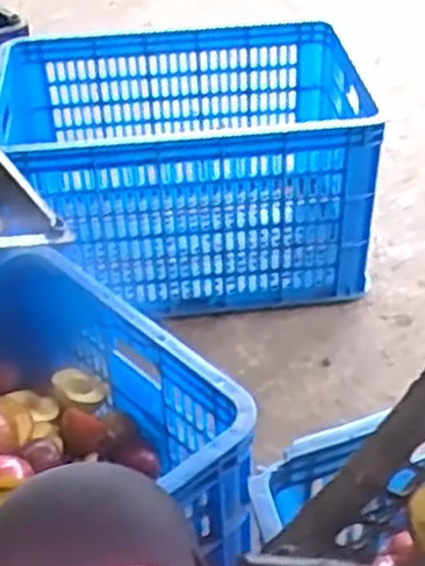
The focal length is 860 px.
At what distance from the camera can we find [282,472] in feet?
2.318

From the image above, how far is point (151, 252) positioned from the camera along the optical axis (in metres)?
1.216

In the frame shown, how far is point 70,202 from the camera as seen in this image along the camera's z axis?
1153 millimetres

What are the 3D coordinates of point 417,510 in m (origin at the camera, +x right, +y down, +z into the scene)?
(0.147, 0.162, 0.616)

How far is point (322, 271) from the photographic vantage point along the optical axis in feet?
4.109

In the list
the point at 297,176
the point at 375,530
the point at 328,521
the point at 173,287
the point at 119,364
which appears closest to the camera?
the point at 328,521

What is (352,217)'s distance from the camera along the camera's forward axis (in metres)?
1.214

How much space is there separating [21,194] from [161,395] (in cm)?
39.8

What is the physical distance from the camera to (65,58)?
1348 mm

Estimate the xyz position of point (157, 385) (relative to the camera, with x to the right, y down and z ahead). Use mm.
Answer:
(-54, 100, 849)

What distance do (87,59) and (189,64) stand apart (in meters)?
0.162

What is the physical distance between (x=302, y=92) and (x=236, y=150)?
12.92 inches

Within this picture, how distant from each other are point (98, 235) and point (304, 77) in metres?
0.441

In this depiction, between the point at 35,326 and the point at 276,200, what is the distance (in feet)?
1.313

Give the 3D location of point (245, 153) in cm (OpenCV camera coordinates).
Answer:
(4.3, -16.8, 110.9)

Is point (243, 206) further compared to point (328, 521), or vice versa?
point (243, 206)

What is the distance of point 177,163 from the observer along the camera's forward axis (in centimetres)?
110.9

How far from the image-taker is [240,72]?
1379mm

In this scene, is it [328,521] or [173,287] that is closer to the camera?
[328,521]

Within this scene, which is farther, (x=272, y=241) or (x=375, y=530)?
(x=272, y=241)

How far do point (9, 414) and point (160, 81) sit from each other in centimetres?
72.8

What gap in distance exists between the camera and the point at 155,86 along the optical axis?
138.9 centimetres

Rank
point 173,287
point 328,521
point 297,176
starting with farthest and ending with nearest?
point 173,287
point 297,176
point 328,521
